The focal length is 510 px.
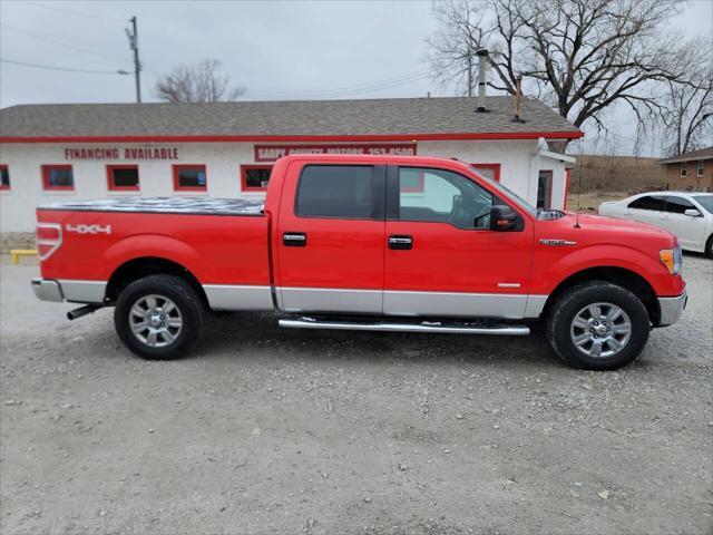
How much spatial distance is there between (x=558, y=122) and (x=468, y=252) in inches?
401

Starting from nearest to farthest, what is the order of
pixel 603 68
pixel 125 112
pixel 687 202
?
pixel 687 202 < pixel 125 112 < pixel 603 68

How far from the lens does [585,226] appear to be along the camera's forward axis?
4.64 meters

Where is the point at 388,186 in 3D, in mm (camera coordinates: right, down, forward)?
(300, -762, 4777)

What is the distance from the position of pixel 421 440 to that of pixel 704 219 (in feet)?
35.5

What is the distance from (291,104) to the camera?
17.0 m

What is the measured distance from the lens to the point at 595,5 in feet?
104

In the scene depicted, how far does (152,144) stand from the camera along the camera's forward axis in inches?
554

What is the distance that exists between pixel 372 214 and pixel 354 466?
234 cm

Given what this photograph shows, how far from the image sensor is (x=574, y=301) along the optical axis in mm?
4574

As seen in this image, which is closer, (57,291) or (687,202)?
(57,291)

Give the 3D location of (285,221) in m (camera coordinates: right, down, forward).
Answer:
(-0.67, -0.44, 4.79)

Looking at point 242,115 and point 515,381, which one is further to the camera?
point 242,115

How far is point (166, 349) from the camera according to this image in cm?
499

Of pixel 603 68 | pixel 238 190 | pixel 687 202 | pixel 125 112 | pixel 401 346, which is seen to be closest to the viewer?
pixel 401 346

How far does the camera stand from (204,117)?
15.7 m

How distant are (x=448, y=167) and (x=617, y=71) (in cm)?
3396

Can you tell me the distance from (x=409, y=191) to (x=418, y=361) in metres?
1.66

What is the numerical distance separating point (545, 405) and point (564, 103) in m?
34.8

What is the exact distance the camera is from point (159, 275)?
5.03m

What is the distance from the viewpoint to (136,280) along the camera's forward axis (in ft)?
16.8

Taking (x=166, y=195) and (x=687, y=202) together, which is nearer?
(x=687, y=202)

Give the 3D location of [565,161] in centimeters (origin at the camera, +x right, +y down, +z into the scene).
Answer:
(641, -326, 1553)
